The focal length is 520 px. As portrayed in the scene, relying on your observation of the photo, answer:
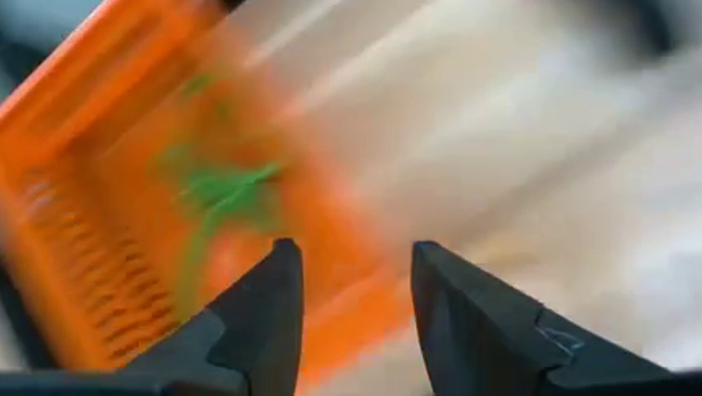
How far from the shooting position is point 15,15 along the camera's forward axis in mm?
1266

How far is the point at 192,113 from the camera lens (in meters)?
0.23

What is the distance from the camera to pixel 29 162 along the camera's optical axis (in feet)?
0.70

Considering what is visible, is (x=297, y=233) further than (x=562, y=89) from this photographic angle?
Yes

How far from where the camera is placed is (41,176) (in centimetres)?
21.7

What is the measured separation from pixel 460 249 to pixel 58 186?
0.17 metres

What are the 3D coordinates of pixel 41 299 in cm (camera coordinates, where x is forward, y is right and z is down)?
(19.2, -11.8, 3.9)

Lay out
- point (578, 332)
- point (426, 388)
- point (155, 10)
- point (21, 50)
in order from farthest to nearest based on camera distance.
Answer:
point (21, 50), point (426, 388), point (155, 10), point (578, 332)

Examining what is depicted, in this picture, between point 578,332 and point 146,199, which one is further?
point 146,199

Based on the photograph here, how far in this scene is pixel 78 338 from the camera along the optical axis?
0.19 m

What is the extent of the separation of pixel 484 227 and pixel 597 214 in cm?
4.0

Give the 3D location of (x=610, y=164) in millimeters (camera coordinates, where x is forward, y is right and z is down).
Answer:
(197, 94, -13)

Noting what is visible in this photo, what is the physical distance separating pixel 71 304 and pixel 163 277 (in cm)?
4.7

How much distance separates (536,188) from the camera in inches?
7.99

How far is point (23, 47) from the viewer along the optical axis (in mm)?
1261

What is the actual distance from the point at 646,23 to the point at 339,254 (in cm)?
14.4

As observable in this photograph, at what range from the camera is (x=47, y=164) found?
0.22 m

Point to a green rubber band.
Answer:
(220, 191)
